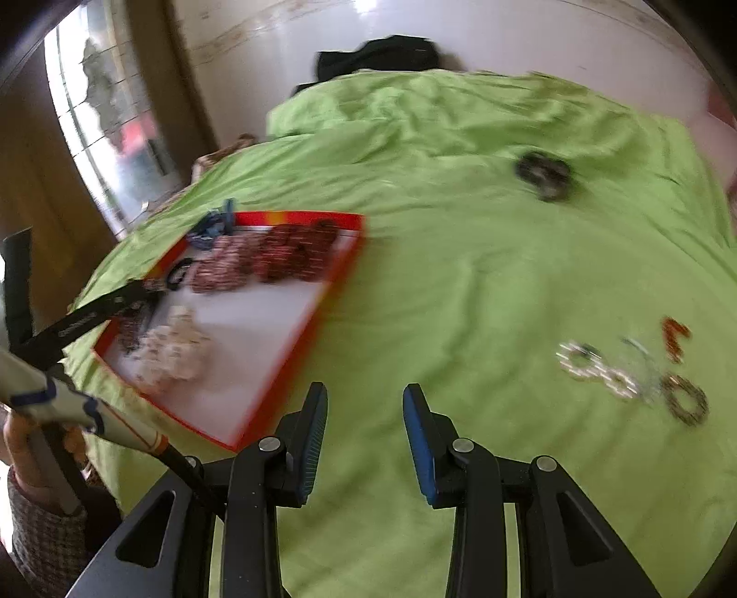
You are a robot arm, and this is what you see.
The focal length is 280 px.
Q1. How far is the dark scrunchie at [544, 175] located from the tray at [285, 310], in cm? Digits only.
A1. 39.0

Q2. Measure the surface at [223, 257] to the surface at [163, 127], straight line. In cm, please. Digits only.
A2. 102.4

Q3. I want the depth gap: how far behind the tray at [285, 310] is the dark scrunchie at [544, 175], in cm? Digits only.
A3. 5.6

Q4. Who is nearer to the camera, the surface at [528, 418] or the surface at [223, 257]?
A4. surface at [528, 418]

